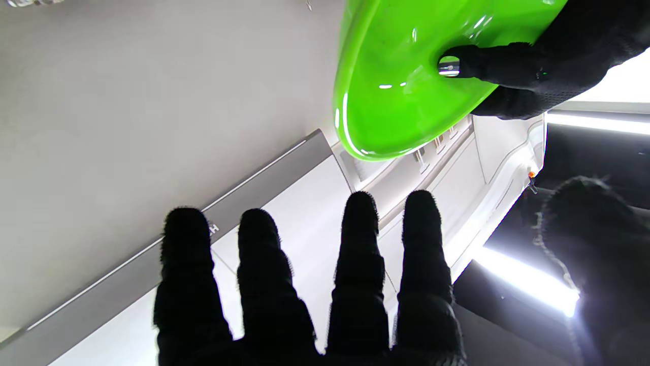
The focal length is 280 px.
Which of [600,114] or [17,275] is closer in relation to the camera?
[17,275]

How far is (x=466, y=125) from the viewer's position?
2.805 feet

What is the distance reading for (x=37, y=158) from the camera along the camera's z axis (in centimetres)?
32.5

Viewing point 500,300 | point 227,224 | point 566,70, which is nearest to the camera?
point 566,70

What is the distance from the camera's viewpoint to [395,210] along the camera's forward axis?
683mm

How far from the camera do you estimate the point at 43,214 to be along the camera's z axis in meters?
0.34

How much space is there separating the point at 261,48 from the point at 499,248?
221.8cm

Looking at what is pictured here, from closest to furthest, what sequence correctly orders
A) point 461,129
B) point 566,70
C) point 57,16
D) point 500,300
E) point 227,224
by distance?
point 566,70 < point 57,16 < point 227,224 < point 461,129 < point 500,300

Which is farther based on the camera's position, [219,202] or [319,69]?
[319,69]

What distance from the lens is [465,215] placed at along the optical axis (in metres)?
0.94

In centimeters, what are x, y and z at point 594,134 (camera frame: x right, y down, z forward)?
(246.0, -42.9, 255.8)

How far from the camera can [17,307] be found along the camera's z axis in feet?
1.09

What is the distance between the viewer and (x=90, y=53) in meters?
0.33

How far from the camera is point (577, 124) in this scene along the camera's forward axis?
8.709 feet

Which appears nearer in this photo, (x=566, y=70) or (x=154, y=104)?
(x=566, y=70)

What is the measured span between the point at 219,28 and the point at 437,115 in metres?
0.35

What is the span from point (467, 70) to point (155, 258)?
449 millimetres

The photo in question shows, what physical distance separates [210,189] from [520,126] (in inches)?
45.49

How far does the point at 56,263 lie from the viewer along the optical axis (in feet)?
1.14

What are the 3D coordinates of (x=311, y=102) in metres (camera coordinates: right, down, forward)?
(-0.035, -0.138, 0.490)

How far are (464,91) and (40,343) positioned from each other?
0.56 metres

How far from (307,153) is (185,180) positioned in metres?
0.20

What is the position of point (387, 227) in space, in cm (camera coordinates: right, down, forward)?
(13.7, 11.6, 67.7)
